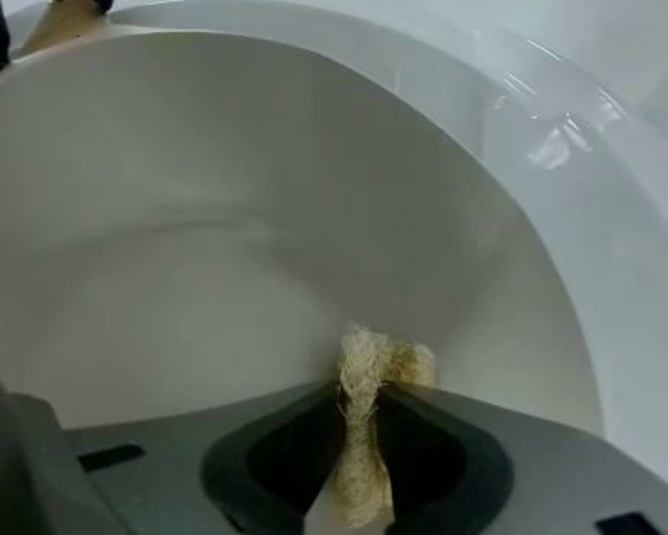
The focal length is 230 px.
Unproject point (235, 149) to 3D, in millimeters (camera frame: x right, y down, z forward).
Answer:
(-47, -54, 99)

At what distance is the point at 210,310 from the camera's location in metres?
0.106

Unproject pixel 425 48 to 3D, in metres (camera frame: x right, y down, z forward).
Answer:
(0.054, -0.140, 0.106)

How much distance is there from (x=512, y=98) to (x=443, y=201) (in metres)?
0.097

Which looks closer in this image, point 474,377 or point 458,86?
point 474,377

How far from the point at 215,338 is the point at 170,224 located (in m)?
0.059

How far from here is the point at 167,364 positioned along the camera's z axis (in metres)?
0.092

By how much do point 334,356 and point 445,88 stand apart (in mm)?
175

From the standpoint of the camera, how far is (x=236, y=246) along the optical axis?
0.115 meters

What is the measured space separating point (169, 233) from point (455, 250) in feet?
0.453

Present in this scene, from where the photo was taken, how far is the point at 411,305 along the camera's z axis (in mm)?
107

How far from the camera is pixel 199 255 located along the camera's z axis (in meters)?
0.110

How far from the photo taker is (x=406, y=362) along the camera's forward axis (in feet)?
0.371

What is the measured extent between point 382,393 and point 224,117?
14.6 centimetres

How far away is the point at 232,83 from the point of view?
3.42 inches

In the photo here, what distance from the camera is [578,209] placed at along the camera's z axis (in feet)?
0.282

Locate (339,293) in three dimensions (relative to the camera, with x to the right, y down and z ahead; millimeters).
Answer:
(3, 13, 116)

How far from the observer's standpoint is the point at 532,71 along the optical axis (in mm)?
103

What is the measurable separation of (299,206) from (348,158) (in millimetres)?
32
